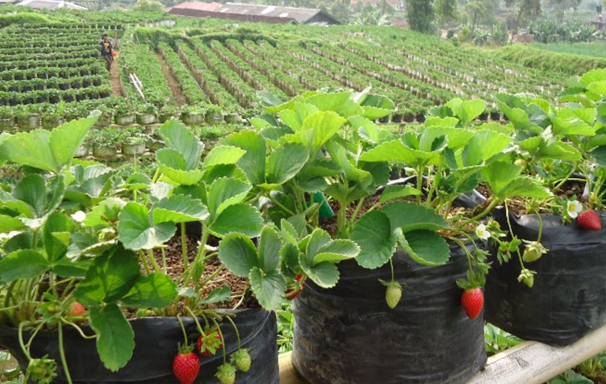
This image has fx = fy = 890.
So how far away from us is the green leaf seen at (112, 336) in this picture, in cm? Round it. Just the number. 99
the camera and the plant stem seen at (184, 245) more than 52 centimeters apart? yep
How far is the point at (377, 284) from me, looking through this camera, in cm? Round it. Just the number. 105
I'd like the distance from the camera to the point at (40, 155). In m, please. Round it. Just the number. 1.01
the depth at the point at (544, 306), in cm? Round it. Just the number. 111
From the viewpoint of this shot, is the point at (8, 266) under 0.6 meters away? nope
